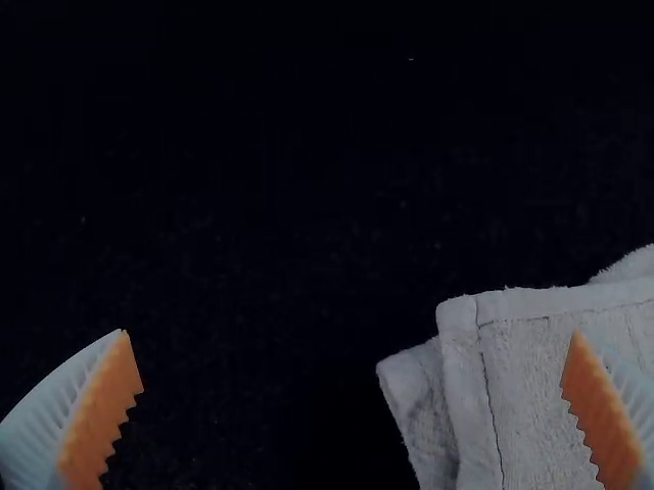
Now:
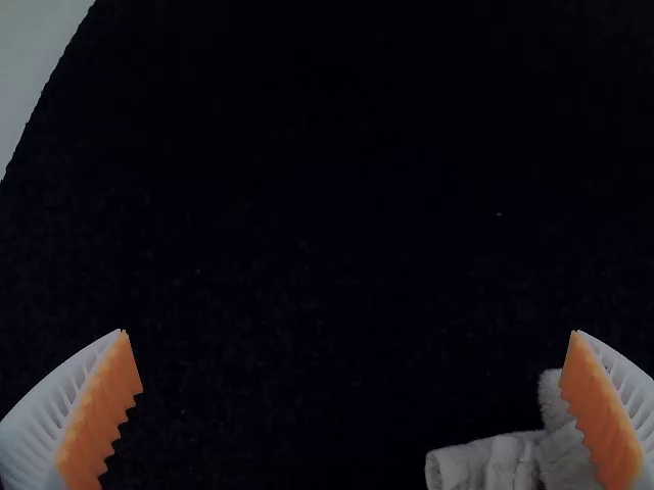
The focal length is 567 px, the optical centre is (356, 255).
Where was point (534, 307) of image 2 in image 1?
[479, 153]
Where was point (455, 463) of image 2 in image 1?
[408, 376]
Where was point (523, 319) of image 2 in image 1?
[467, 169]
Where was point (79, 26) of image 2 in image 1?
out of view
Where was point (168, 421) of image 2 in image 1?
hidden
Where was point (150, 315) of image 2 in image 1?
[45, 286]
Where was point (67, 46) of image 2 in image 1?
out of view
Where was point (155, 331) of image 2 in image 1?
[52, 301]
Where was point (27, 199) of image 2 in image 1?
out of view
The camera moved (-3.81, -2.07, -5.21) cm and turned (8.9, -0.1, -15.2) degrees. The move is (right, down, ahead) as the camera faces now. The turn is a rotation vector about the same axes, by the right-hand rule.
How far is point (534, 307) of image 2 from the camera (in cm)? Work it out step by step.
In image 1: (479, 153)
Lens distortion: too large to triangulate
Depth ≈ 29.2 cm
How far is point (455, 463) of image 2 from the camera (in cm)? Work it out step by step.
In image 1: (408, 376)
Lens distortion: too large to triangulate
Depth ≈ 21.5 cm
